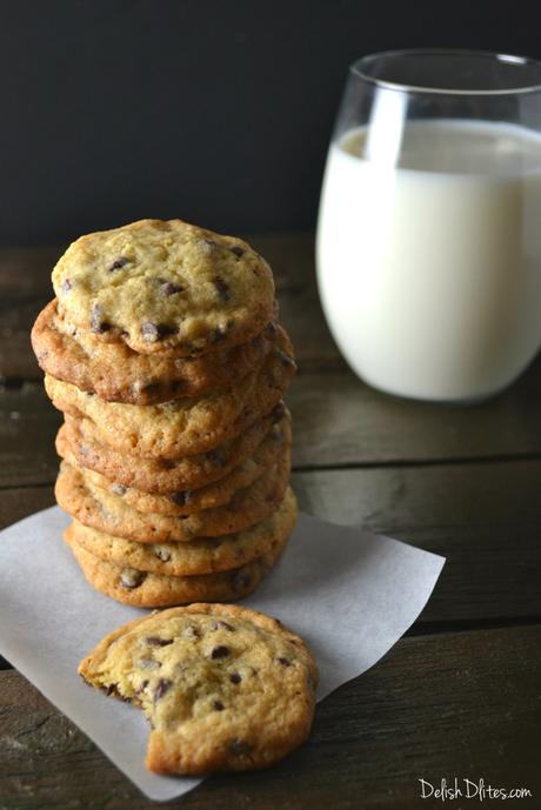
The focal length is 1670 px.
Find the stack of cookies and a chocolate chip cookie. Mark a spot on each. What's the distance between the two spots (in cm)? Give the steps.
Stack of cookies: at (169, 410), depth ≈ 50.0 cm
Chocolate chip cookie: at (184, 413), depth ≈ 50.0 cm
Difference in the image plane ≈ 0.4 cm
Depth difference = 50.0 - 50.0 = 0.0 cm
Straight-line distance = √(difference in the image plane² + depth difference²) = √(0.4² + 0.0²) = 0.4 cm
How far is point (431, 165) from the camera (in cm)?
63.7
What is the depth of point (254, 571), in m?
0.537
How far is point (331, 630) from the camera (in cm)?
51.7
